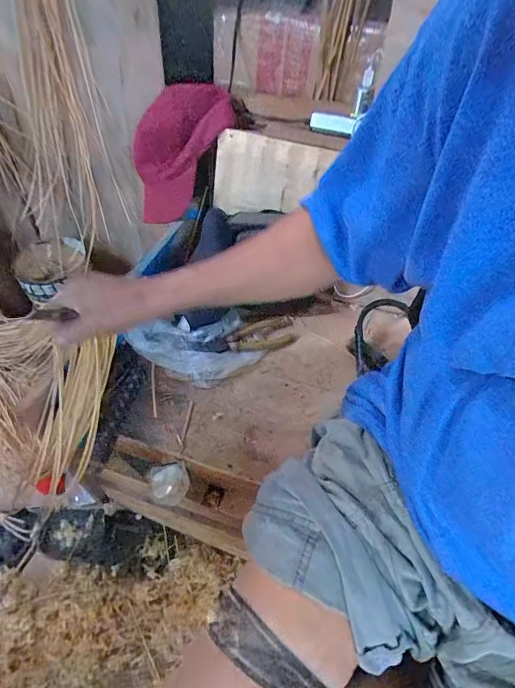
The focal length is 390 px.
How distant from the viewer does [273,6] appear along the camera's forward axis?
70.9 cm

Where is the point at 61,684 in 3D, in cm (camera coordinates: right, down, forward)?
(-29.1, 50.4, 57.5)

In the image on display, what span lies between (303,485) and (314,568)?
0.230 ft

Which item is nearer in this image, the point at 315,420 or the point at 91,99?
the point at 315,420

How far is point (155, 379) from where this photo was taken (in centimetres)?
57.3

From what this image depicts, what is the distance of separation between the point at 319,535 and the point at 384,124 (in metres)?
0.337

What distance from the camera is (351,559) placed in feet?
1.093

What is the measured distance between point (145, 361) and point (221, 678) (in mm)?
385

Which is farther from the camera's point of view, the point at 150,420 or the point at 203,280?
the point at 150,420

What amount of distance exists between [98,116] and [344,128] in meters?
0.490

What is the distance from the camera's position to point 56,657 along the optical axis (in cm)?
58.7

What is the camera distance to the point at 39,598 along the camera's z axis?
25.38 inches

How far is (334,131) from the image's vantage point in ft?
2.084

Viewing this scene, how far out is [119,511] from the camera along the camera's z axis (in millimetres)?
701

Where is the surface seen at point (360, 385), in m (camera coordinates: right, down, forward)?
(0.118, 0.047, 0.445)

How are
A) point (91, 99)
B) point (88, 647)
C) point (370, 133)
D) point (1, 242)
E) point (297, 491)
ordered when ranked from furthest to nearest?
point (1, 242), point (91, 99), point (88, 647), point (297, 491), point (370, 133)

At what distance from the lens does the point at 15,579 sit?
66.7 centimetres

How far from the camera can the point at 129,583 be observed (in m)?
0.661

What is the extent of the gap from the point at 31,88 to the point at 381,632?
1.016m

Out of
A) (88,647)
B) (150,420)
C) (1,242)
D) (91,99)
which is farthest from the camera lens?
(1,242)

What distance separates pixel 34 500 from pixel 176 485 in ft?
1.271

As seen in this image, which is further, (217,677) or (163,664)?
(163,664)

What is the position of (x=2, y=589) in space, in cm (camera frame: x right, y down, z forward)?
(-43.4, 41.7, 66.0)
